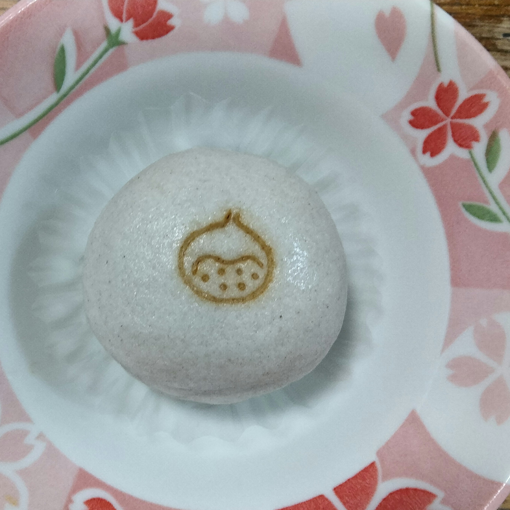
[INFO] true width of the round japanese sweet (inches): 2.1
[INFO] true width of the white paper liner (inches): 3.1
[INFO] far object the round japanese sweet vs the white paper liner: white paper liner
